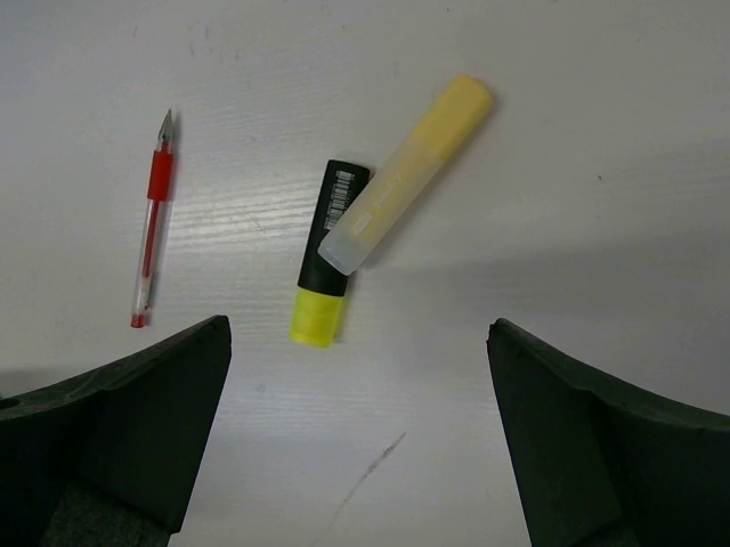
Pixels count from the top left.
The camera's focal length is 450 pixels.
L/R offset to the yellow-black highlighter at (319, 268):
Left 2.5 centimeters.
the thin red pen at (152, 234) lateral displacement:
Left 13.4 centimeters.
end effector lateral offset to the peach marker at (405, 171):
Right 2.0 centimeters.
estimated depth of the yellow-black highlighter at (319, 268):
24.7 centimeters.
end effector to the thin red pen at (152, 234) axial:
11.3 centimeters.
